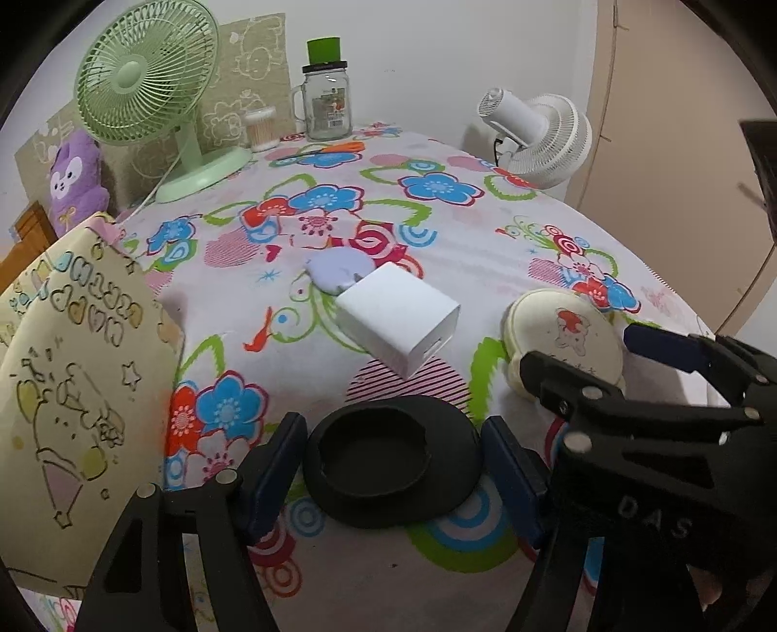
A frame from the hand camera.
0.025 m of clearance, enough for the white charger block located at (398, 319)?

No

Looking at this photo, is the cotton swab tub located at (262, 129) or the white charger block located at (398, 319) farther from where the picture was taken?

The cotton swab tub

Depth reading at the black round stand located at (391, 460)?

Approximately 0.106 m

